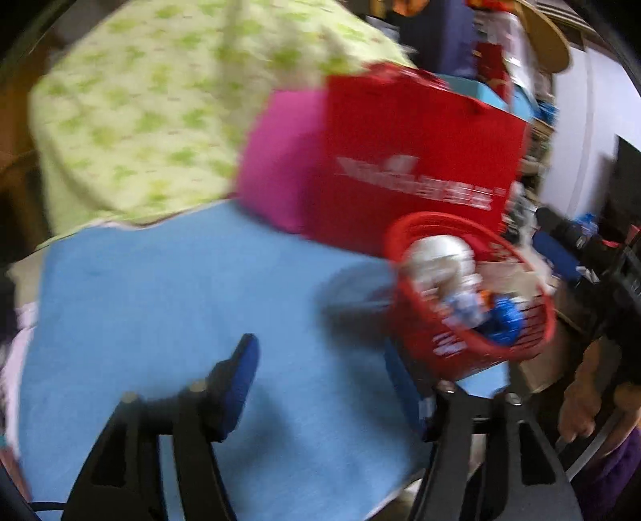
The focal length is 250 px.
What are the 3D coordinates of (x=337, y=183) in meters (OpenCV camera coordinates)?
(0.030, -0.156, 0.399)

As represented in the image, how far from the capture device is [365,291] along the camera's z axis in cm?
39.6

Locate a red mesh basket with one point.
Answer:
(549, 320)

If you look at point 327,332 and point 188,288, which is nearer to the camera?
point 327,332

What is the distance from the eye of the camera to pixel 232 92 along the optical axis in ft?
2.199

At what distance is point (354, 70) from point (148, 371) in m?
0.761

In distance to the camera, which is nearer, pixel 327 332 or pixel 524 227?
pixel 327 332

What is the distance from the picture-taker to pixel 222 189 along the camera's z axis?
2.660ft

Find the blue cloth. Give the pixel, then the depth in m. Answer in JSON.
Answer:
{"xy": [180, 301], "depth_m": 0.365}

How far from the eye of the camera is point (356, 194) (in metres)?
0.391

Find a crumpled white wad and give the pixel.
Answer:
(436, 257)

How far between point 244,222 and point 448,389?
1.986ft

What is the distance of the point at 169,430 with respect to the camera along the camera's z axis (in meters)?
0.060

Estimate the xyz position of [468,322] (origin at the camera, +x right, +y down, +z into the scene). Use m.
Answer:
(0.161, 0.051, 0.228)

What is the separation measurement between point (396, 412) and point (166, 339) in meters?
0.325

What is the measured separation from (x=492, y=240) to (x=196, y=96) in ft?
3.480

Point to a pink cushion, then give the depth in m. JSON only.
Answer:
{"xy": [277, 160], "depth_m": 0.483}

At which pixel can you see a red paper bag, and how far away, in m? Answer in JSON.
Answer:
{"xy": [412, 160], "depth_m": 0.308}

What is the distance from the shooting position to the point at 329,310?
363 mm

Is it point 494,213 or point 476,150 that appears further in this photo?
point 494,213

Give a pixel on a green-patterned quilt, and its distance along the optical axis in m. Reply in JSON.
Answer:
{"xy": [140, 120], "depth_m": 0.611}

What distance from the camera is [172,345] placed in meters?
0.296

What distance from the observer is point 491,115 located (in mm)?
225
